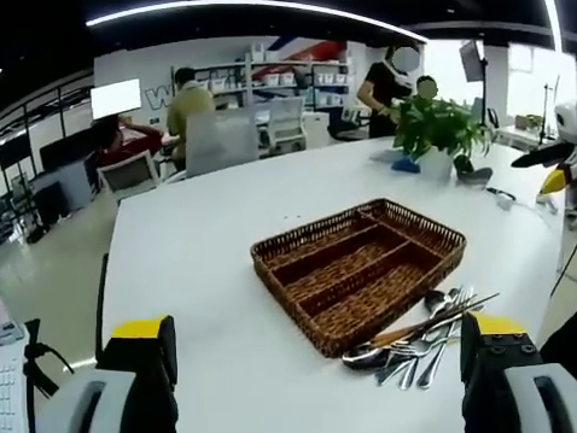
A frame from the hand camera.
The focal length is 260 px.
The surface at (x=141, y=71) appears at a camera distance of 4.27 metres.
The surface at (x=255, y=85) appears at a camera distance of 5.61 metres.
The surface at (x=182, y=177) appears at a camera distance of 1.49 metres.
